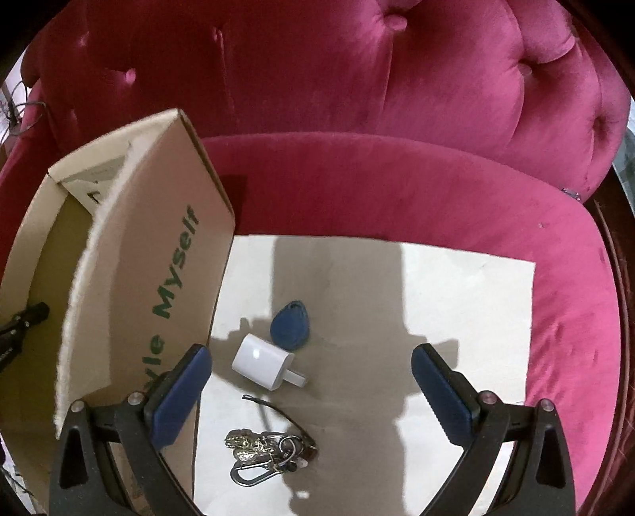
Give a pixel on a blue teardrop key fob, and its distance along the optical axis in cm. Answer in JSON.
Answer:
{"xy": [292, 326], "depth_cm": 16.1}

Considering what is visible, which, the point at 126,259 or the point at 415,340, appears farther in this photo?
the point at 415,340

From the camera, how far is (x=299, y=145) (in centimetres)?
24.4

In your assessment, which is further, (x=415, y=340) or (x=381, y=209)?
(x=381, y=209)

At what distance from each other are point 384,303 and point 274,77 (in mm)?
261

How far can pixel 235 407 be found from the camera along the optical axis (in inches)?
5.85

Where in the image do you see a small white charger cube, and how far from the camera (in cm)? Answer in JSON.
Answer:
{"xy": [262, 361], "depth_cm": 13.6}

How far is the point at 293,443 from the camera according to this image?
136 millimetres

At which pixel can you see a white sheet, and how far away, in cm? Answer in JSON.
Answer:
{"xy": [457, 298], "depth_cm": 15.3}

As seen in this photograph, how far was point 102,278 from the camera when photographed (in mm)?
70

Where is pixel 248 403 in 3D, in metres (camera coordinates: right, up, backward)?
(-0.045, -0.090, -0.149)

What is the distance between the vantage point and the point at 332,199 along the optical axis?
20.7 centimetres

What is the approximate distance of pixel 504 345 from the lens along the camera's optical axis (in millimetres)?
141

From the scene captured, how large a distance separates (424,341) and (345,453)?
0.09 meters

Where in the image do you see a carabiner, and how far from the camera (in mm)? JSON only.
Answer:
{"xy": [266, 453], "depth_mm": 133}

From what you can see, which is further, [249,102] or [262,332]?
[249,102]

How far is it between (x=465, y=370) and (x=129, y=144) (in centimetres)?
27.8

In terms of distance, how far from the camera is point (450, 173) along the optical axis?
21.7 centimetres

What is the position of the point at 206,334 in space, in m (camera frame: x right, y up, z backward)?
(-0.077, -0.044, -0.162)

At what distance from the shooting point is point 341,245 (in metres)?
0.17

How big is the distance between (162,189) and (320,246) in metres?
0.11
